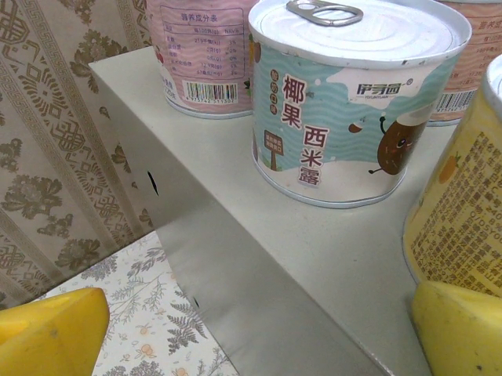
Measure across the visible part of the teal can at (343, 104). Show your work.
True span: about 6.5 cm
Edge pixels: (253, 104), (437, 104)
Span in pixels = 437 - 253 = 184 px
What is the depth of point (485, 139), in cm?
6.8
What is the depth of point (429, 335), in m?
0.085
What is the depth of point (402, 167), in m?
0.120
